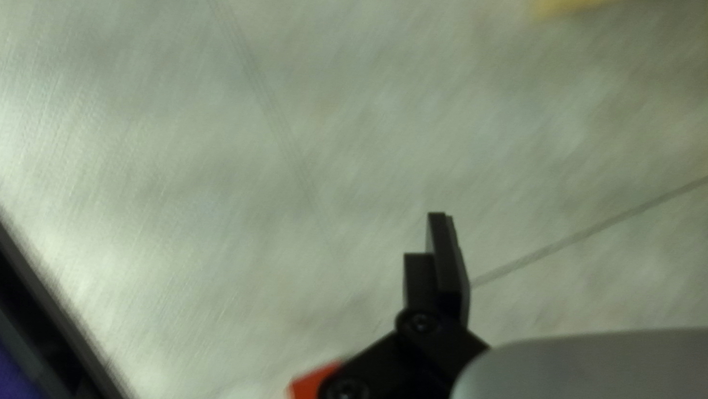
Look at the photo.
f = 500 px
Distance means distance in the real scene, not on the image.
Straight-line distance, point x=168, y=371 to point x=481, y=88: 0.283 meters.
Point x=154, y=71 lies at a distance from point x=414, y=227 of about 0.188 meters.
In the real scene, point x=624, y=184 and point x=387, y=179 are separated by 0.179 meters, point to point.
